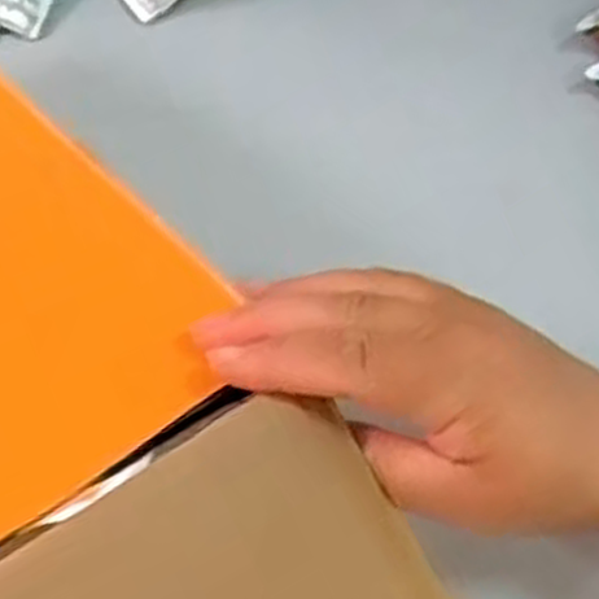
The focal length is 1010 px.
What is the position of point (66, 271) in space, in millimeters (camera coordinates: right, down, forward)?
(-83, -10, 382)

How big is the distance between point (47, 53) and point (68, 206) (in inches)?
12.48

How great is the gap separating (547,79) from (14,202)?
0.387m

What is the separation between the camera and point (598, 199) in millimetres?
572

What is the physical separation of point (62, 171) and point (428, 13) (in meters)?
0.409

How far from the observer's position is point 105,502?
1.058ft

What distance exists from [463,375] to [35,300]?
6.12 inches

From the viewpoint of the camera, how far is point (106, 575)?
321 millimetres

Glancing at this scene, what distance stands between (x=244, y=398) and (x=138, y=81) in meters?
0.401

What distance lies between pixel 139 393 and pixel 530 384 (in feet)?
0.433

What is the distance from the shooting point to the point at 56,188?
16.02 inches

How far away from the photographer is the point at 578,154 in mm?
598

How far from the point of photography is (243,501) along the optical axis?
336mm

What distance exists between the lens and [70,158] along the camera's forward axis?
41.7cm

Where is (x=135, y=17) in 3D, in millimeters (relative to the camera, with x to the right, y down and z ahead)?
(-108, -189, 702)

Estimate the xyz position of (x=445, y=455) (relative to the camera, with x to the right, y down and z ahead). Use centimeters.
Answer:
(4.9, 5.3, 33.7)

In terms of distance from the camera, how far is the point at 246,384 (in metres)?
0.336

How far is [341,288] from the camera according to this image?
1.160ft
